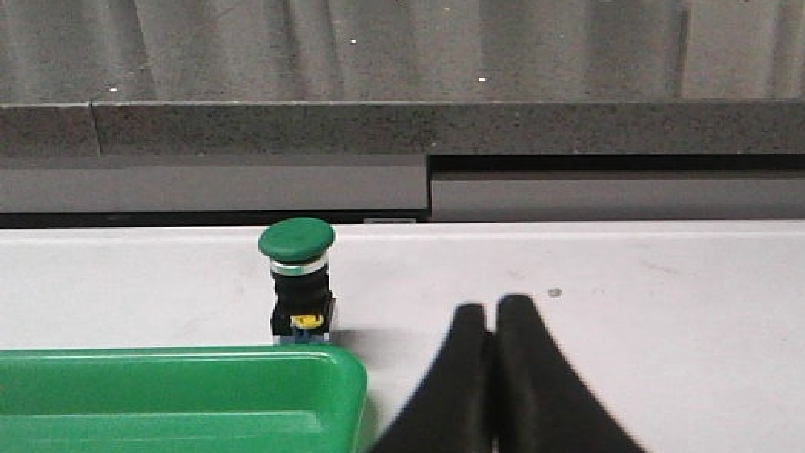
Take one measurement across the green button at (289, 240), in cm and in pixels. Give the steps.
True span ≈ 3.8 cm
Edges: (258, 244), (334, 235)
Apparent span = √((334 - 258)² + (244 - 235)²) = 77 px
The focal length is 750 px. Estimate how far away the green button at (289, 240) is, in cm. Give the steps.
Distance = focal length × true span / apparent span = 750 × 3.8 / 77 = 37.0 cm
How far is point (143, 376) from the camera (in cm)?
38.2
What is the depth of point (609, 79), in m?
0.57
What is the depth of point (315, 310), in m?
0.40
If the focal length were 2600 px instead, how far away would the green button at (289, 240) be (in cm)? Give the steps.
Distance = focal length × true span / apparent span = 2600 × 3.8 / 77 = 128.3 cm
